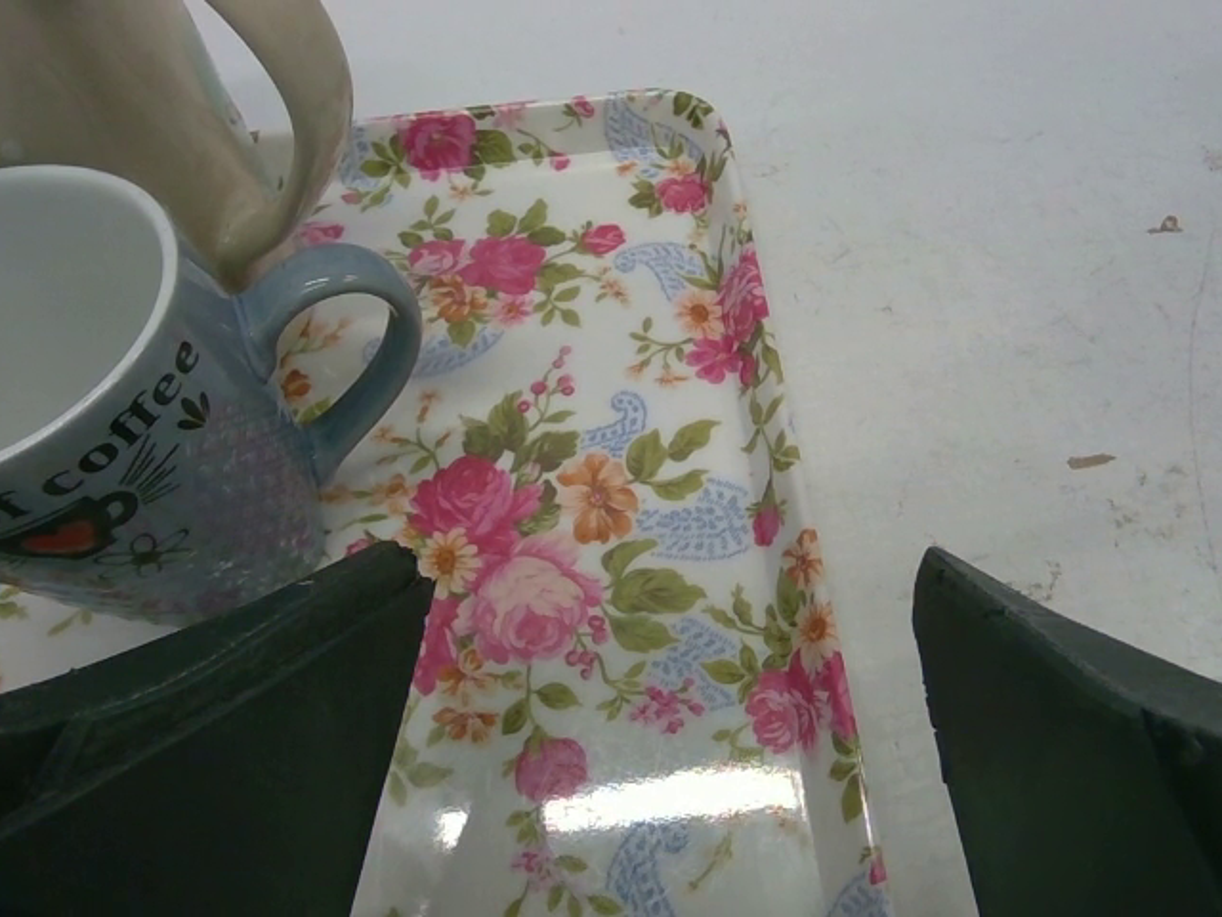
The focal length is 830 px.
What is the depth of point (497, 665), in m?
0.192
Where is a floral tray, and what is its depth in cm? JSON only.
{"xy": [629, 763], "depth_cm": 18.1}
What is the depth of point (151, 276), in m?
0.148
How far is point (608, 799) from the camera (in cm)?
17.8
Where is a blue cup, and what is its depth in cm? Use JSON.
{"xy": [105, 467], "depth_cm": 12.9}
